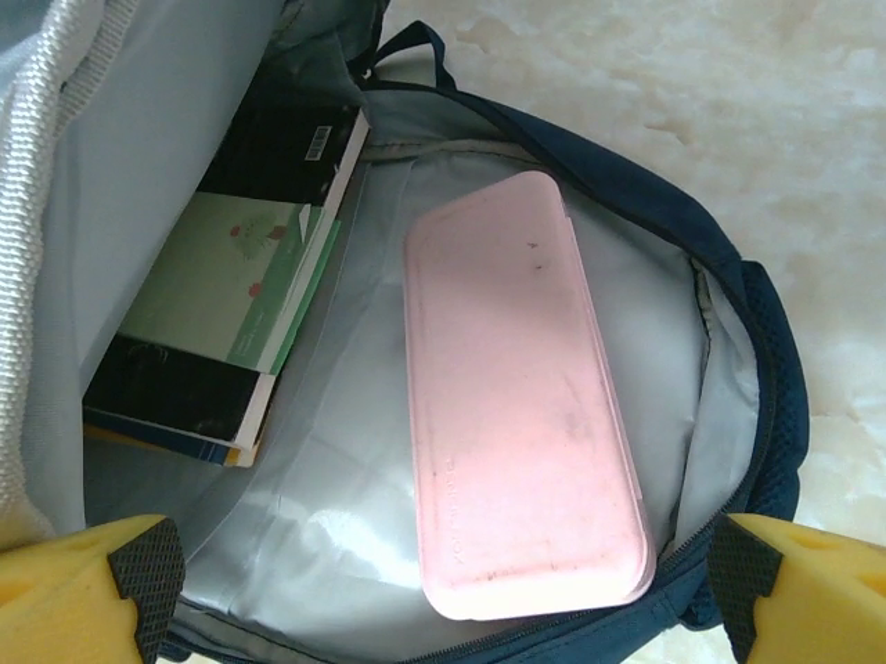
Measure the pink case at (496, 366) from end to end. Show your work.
Actual size ≈ 19.8 cm
Edges: (462, 197), (547, 613)
Size in pixels = √((547 − 462)² + (613 − 197)²) = 425 px
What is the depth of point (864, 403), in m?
0.250
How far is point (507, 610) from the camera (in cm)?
21.5
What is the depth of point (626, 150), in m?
0.325
